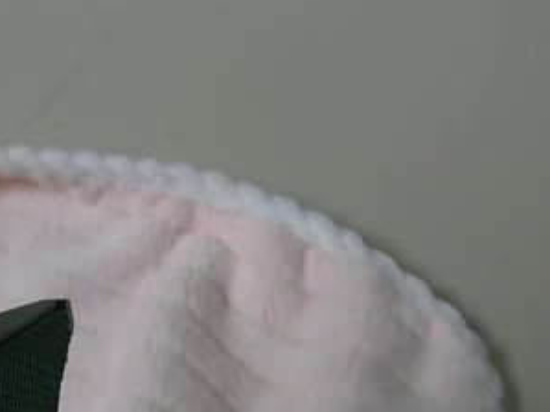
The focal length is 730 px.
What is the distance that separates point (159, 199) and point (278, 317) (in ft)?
0.151

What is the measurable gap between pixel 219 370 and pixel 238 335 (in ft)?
0.033

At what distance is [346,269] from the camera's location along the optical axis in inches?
6.35

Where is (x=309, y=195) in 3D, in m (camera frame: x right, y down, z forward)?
(0.009, -0.002, 0.189)

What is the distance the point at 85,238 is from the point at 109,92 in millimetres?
64

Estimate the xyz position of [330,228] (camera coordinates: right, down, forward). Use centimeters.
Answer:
(1.3, 0.5, 17.1)

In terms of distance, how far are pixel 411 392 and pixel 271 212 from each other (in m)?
0.053

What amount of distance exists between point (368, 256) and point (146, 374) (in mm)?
56

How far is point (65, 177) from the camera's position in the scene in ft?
0.607

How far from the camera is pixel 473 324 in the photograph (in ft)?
0.525

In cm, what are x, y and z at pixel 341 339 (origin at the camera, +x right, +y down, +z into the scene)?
(1.4, 2.8, 15.0)

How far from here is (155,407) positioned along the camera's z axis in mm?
136

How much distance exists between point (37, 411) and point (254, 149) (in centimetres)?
12.4

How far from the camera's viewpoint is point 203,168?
200 millimetres

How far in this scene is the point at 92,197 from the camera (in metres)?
0.183

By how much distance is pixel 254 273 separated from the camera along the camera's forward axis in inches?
6.40

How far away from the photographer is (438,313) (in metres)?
0.156

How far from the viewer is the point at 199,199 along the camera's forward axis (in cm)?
17.8
